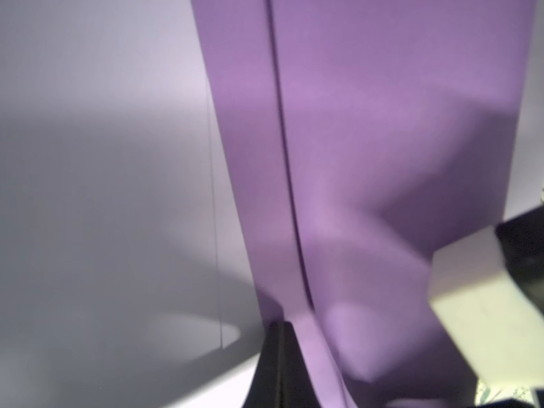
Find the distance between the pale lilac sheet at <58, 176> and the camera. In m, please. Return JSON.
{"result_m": 0.064}
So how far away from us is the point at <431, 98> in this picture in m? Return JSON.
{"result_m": 0.071}
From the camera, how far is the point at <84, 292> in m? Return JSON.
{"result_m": 0.072}
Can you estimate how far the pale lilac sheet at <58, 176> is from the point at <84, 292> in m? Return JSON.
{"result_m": 0.034}
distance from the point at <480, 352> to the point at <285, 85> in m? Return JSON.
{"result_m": 0.088}
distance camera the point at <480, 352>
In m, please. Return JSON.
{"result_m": 0.059}
